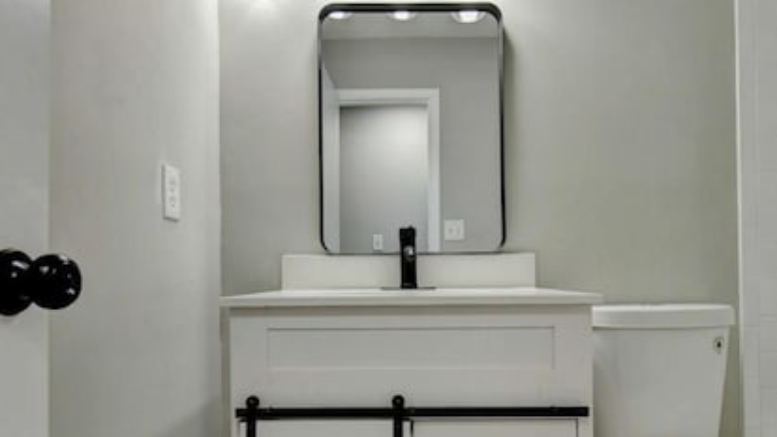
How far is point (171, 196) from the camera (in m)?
1.312
